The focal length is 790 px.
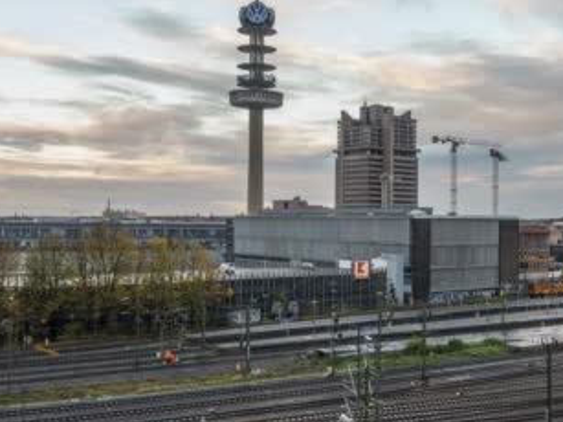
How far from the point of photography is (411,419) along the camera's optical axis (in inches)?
1791

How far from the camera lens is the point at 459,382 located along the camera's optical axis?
5637cm

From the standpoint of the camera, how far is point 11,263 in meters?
82.9

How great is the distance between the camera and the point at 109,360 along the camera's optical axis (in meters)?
68.8

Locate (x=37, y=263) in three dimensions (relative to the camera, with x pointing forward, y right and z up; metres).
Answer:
(83.05, -24.18, -5.21)

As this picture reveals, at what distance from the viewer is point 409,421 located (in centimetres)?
4506

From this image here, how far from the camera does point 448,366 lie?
206 feet

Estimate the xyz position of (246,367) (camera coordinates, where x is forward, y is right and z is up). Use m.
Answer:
(61.87, -2.57, -12.07)

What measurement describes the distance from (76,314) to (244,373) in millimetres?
27836

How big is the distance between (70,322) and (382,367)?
3556cm

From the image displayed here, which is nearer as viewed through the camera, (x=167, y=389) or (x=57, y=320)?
(x=167, y=389)

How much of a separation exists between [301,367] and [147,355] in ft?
51.0

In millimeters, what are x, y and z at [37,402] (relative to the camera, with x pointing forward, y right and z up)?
(52823, -15310, -12168)

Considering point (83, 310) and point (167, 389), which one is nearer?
point (167, 389)

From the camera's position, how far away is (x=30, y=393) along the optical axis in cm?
5537

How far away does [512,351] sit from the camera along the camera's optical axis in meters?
68.7

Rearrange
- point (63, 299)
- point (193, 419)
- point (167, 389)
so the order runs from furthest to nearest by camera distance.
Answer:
point (63, 299) > point (167, 389) > point (193, 419)

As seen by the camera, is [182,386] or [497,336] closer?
[182,386]

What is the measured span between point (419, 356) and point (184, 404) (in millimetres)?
23740

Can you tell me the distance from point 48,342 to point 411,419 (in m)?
44.6

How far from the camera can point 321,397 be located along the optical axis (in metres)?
52.0

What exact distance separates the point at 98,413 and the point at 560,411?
91.0 feet

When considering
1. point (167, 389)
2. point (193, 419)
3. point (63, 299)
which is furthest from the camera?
point (63, 299)
